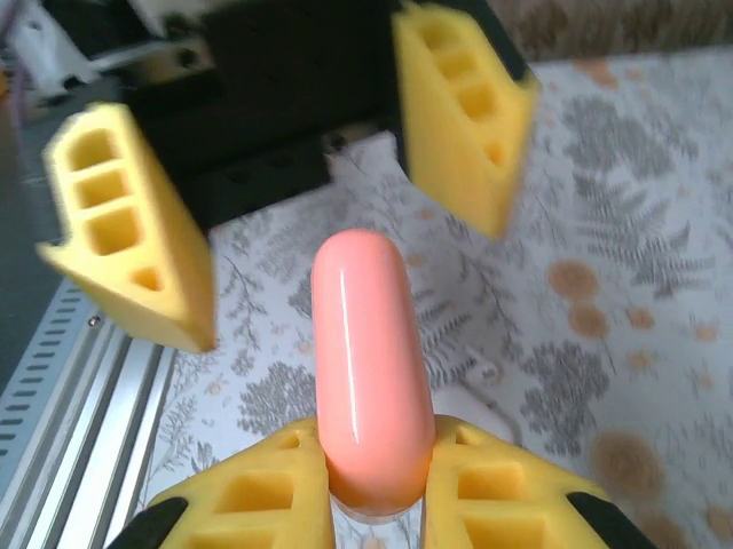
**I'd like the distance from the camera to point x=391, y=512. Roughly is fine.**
approx. 8 cm

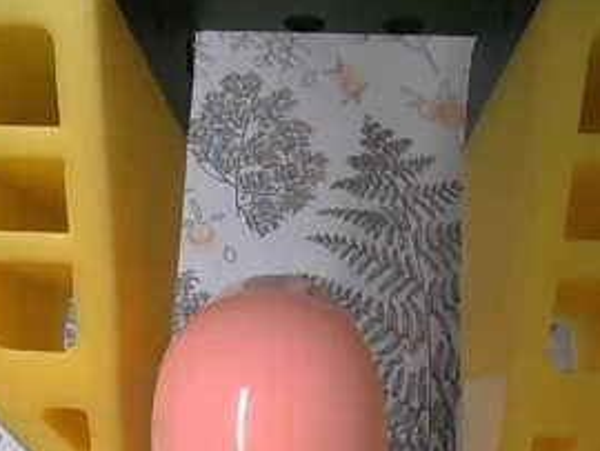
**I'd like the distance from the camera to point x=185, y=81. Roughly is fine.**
approx. 13 cm

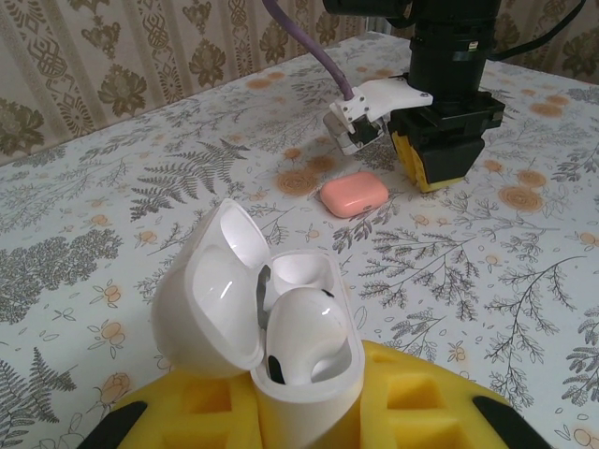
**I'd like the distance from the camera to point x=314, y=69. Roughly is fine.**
approx. 61 cm

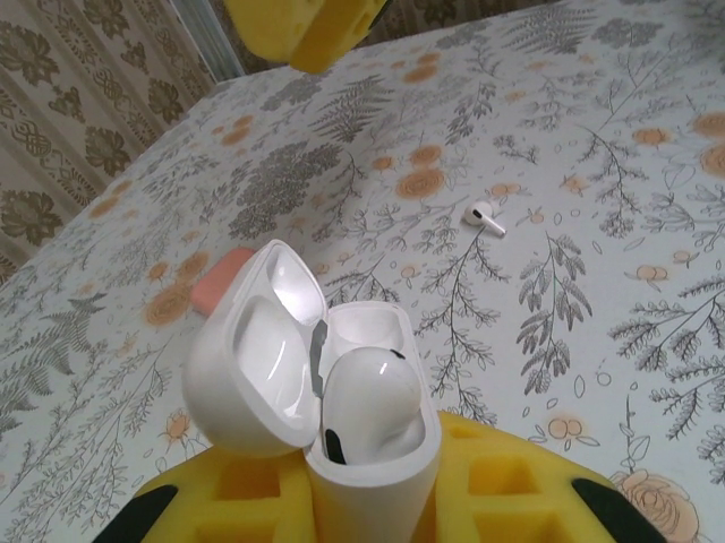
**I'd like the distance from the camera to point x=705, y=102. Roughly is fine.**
approx. 31 cm

